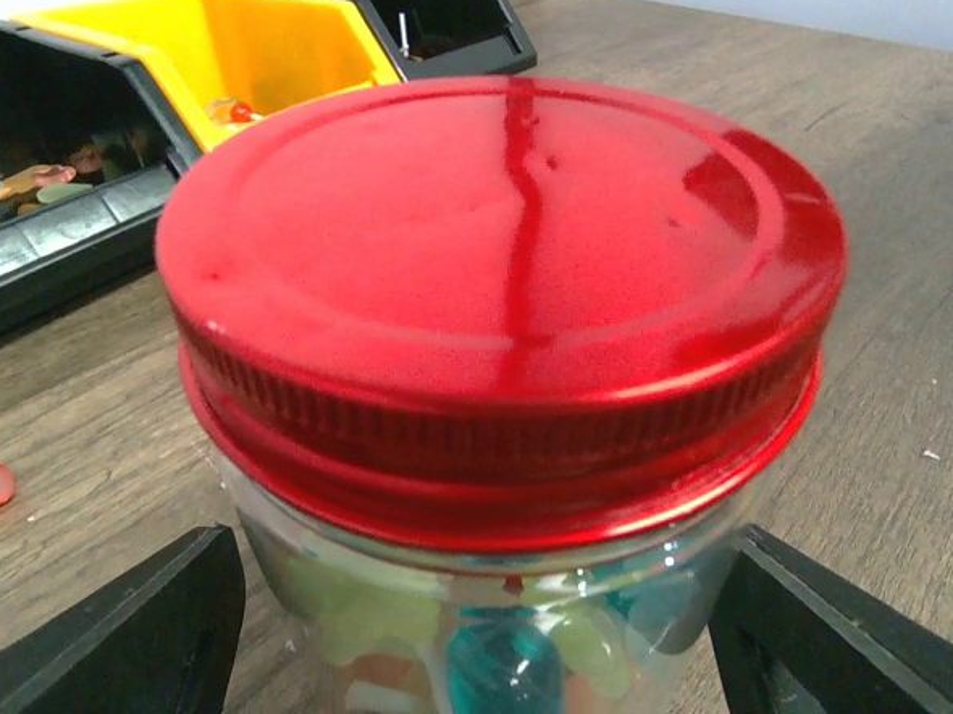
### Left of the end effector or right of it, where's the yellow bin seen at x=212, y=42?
That's left.

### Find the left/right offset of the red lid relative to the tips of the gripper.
0.1 cm right or so.

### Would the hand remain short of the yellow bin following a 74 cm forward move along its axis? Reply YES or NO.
NO

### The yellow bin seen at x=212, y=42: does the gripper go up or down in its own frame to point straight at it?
Move the gripper up.

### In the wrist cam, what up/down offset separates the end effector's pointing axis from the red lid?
Target offset 5.3 cm up.

